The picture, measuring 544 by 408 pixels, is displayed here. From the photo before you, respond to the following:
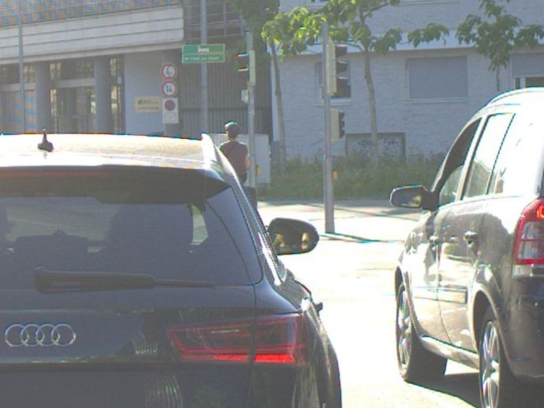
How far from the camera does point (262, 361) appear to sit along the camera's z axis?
765 cm

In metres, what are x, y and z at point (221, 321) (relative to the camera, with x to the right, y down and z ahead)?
(-0.14, 0.33, 7.63)

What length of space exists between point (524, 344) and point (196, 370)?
5.31 metres

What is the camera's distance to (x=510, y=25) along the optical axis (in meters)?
73.4

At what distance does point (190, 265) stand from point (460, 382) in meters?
7.54

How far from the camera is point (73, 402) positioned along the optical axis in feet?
24.7

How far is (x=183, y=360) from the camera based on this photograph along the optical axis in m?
7.64

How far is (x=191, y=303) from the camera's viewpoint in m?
7.59

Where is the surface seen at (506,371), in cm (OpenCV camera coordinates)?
(114, 82, 1350)

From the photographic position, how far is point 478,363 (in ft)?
47.1

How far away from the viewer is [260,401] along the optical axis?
7589 millimetres

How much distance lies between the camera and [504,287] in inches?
473

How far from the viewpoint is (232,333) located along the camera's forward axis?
24.8ft

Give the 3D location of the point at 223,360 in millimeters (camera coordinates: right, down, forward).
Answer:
(-137, 435, 7664)
